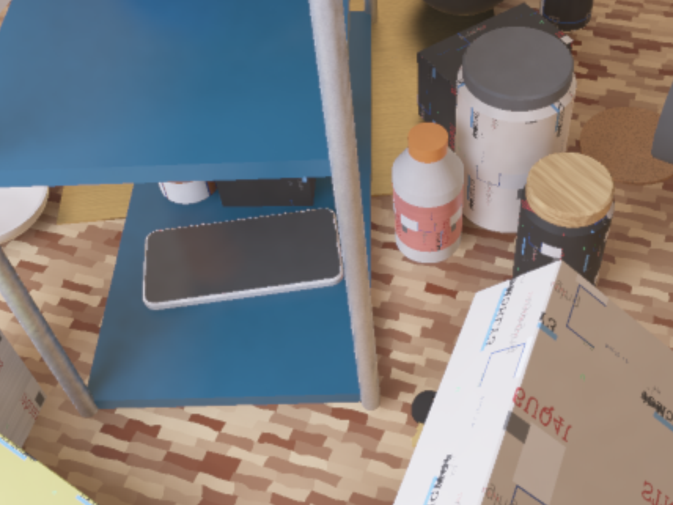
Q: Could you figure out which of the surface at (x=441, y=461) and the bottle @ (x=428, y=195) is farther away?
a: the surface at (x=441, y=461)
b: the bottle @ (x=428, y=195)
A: b
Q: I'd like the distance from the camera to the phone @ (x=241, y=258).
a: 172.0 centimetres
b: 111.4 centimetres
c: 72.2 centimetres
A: c
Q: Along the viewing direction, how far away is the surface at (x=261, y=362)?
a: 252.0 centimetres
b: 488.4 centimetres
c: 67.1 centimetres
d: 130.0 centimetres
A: c
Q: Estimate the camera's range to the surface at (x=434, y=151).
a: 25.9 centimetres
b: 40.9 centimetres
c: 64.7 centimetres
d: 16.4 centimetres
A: c
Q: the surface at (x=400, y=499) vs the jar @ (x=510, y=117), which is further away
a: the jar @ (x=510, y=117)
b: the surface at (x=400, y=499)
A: a
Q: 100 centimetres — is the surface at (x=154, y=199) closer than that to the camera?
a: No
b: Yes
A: b
